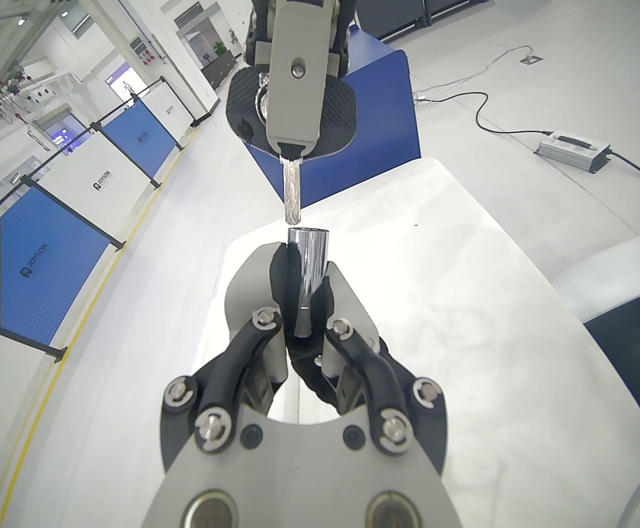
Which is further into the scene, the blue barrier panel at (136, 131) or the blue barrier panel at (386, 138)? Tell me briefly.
The blue barrier panel at (136, 131) is farther.
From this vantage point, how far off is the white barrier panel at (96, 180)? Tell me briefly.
Estimated at 303.4cm.
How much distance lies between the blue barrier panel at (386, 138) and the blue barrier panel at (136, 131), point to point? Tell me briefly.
Best guess: 499.1cm.
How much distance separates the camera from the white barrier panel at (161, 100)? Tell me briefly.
474.1cm from the camera.
